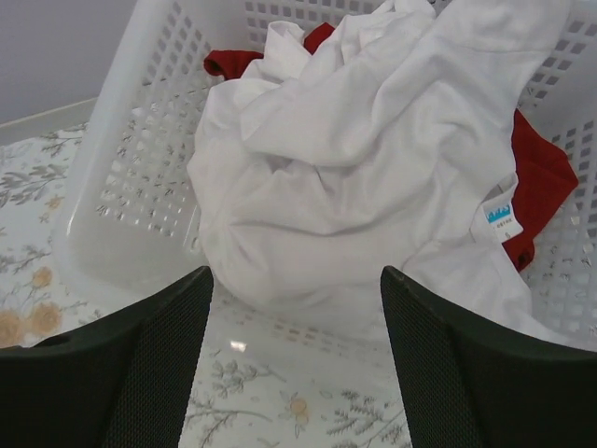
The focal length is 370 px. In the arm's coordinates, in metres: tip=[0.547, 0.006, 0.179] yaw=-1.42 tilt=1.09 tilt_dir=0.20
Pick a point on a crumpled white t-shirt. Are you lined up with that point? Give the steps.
Crumpled white t-shirt: at (364, 159)
Spot straight below the gripper: (309, 287)
Error right in the image ≈ 0.036 m
Error up in the image ≈ 0.078 m
Image right, in the arm's axes = (cos(yaw), sin(yaw)) = (cos(-1.42), sin(-1.42)) = (0.150, -0.989)
Image up, in the arm's axes = (-sin(yaw), cos(yaw)) = (0.989, 0.150)
Move = error right * image right + error up * image up = 0.036 * (0.150, -0.989) + 0.078 * (0.989, 0.150) = (0.083, -0.024) m
Target = tip + move = (0.547, 0.006) + (0.083, -0.024) = (0.630, -0.018) m
Distance to move = sqrt(0.083^2 + (-0.024)^2) = 0.086 m
Lined up (within 0.02 m)? 0.086 >= 0.02, so no
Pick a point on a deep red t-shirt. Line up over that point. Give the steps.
Deep red t-shirt: at (541, 178)
Spot straight below the gripper: (309, 287)
Error right in the image ≈ 0.168 m
Error up in the image ≈ 0.080 m
Image right, in the arm's axes = (cos(yaw), sin(yaw)) = (cos(-1.42), sin(-1.42)) = (0.150, -0.989)
Image up, in the arm's axes = (-sin(yaw), cos(yaw)) = (0.989, 0.150)
Move = error right * image right + error up * image up = 0.168 * (0.150, -0.989) + 0.080 * (0.989, 0.150) = (0.104, -0.154) m
Target = tip + move = (0.547, 0.006) + (0.104, -0.154) = (0.651, -0.148) m
Distance to move = sqrt(0.104^2 + (-0.154)^2) = 0.186 m
Lined up to begin with (within 0.02 m)? 0.186 >= 0.02, so no
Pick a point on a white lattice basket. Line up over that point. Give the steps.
White lattice basket: at (141, 178)
Spot straight below the gripper: (309, 287)
Error right in the image ≈ -0.123 m
Error up in the image ≈ 0.078 m
Image right, in the arm's axes = (cos(yaw), sin(yaw)) = (cos(-1.42), sin(-1.42)) = (0.150, -0.989)
Image up, in the arm's axes = (-sin(yaw), cos(yaw)) = (0.989, 0.150)
Move = error right * image right + error up * image up = -0.123 * (0.150, -0.989) + 0.078 * (0.989, 0.150) = (0.059, 0.133) m
Target = tip + move = (0.547, 0.006) + (0.059, 0.133) = (0.606, 0.139) m
Distance to move = sqrt(0.059^2 + 0.133^2) = 0.145 m
Lined up to begin with (within 0.02 m)? 0.145 >= 0.02, so no
